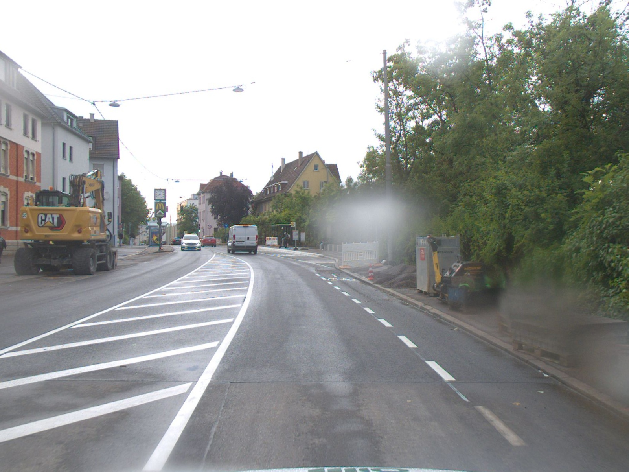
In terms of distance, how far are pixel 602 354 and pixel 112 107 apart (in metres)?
26.3

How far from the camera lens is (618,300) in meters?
9.06

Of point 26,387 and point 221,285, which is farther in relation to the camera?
point 221,285

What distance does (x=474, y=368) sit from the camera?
7387mm

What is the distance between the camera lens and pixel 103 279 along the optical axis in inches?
894

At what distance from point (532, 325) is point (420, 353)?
1466 millimetres

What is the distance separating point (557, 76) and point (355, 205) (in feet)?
132

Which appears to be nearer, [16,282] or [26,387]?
[26,387]

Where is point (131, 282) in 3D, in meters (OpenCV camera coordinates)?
(-5.93, 1.43, 20.69)

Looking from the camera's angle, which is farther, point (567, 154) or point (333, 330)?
point (567, 154)

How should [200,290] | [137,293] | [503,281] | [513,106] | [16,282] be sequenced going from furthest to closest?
[16,282] → [513,106] → [200,290] → [137,293] → [503,281]

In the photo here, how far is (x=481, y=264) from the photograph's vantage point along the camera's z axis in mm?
13718

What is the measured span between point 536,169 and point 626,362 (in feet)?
29.3

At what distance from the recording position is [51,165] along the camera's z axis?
5271 cm

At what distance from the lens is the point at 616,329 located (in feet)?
24.4

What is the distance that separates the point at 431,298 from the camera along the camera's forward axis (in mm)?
14943

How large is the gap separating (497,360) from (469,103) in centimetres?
2065

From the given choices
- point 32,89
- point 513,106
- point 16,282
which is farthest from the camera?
point 32,89

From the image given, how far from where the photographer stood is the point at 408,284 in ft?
59.8

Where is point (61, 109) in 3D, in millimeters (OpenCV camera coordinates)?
(-22033, -10478, 55624)

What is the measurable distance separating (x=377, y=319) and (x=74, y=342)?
5274 millimetres

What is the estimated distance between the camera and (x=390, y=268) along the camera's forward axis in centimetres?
2460

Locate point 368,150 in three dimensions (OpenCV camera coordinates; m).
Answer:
(3.85, -5.84, 45.23)
